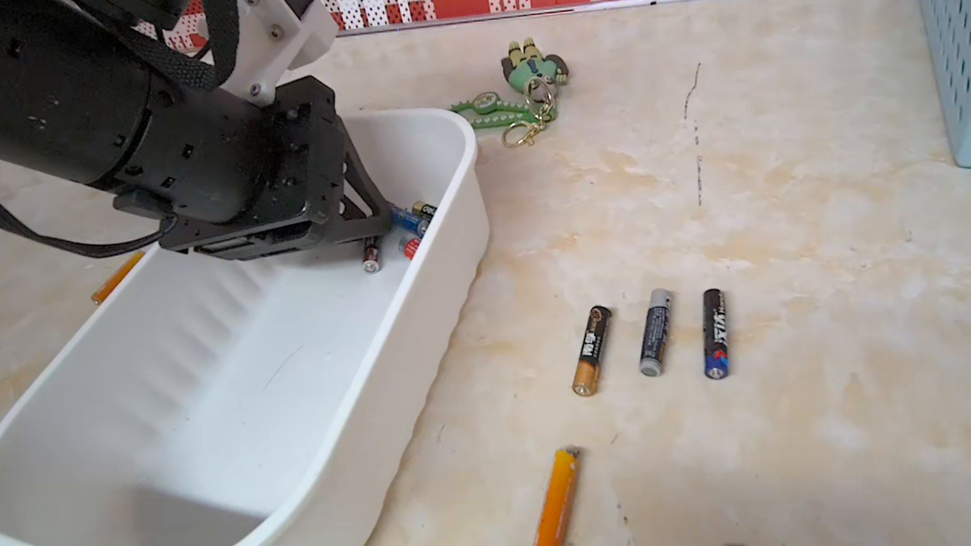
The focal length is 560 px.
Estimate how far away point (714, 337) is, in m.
0.255
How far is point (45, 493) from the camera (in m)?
0.236
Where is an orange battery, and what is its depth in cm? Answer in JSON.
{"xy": [565, 469], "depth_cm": 23.1}
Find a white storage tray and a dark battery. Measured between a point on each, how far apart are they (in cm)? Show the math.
White storage tray: at (198, 448), depth ~ 28.6 cm
Dark battery: at (715, 320), depth ~ 26.1 cm
Offset in the image plane ~ 26.5 cm
Depth offset = 28.6 - 26.1 = 2.5 cm
Straight-line distance = sqrt(offset in the image plane**2 + depth offset**2) = sqrt(26.5**2 + 2.5**2) = 26.6 cm
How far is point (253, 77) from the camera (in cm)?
27.3
